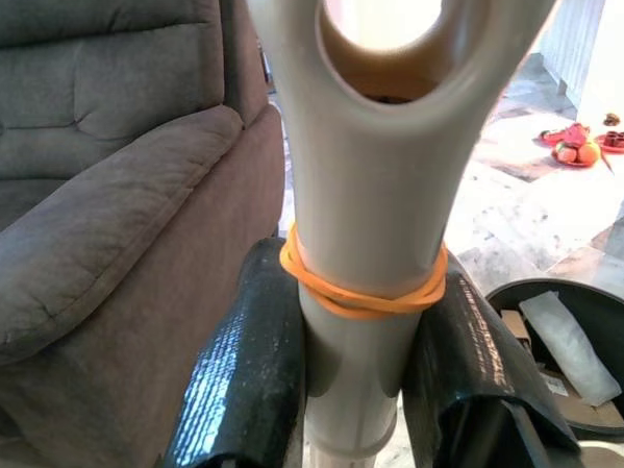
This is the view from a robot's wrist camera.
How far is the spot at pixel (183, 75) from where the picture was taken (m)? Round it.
0.90
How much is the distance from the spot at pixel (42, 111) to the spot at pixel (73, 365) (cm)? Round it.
70
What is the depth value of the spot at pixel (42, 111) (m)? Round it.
0.98
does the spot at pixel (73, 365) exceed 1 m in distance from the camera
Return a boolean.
false
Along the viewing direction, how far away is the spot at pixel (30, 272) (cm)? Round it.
53
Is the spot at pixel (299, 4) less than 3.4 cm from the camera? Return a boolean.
false
